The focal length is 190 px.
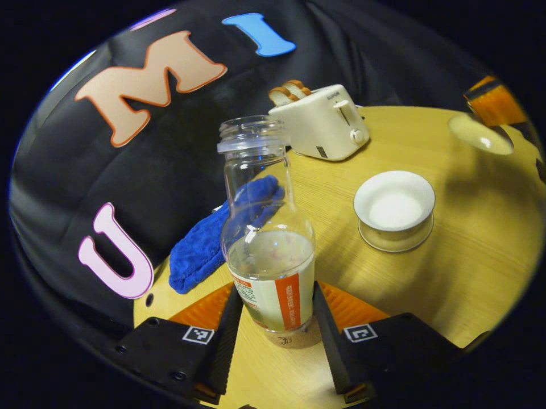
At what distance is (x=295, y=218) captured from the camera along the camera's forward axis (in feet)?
0.313

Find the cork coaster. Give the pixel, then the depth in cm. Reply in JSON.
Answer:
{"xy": [294, 339], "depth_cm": 11.8}

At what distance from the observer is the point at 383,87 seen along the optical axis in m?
0.412

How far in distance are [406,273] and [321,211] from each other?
0.167m

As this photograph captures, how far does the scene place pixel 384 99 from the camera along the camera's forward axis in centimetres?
43.5

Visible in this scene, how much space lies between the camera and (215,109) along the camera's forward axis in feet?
1.314

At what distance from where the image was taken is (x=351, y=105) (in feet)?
0.876

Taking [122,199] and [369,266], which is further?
[122,199]

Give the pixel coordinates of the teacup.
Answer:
(394,208)

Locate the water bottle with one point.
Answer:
(266,228)

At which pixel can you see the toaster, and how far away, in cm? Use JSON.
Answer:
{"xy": [323, 122], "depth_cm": 28.2}

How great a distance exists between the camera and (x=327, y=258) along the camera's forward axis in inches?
8.10

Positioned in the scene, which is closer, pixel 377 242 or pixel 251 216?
pixel 251 216

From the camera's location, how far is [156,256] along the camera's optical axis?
0.459 metres

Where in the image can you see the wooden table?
(454, 272)

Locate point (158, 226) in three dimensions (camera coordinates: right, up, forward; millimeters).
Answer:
(-325, -71, 443)

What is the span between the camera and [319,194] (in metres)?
0.308

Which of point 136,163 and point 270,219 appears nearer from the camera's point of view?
point 270,219

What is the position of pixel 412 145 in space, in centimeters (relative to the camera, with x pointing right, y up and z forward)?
(27.2, 13.4, 26.1)

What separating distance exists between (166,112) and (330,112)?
38.2 cm

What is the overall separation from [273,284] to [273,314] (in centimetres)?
3.6

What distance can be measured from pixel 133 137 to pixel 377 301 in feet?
1.849
